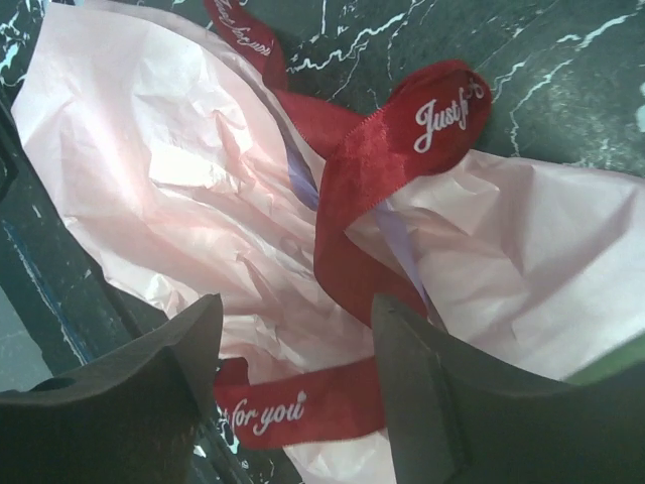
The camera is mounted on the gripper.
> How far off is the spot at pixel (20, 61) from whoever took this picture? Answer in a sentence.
The spot at pixel (20, 61) lies at roughly 13.2 in from the camera.
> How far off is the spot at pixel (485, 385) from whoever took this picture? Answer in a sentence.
The spot at pixel (485, 385) lies at roughly 2.7 in from the camera.
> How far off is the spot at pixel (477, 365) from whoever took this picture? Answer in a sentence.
The spot at pixel (477, 365) lies at roughly 3.3 in from the camera.
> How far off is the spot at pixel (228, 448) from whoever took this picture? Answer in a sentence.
The spot at pixel (228, 448) lies at roughly 12.5 in from the camera.
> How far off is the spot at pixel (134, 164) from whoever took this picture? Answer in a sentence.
The spot at pixel (134, 164) lies at roughly 8.8 in from the camera.
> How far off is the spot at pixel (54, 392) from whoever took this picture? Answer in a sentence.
The spot at pixel (54, 392) lies at roughly 2.5 in from the camera.
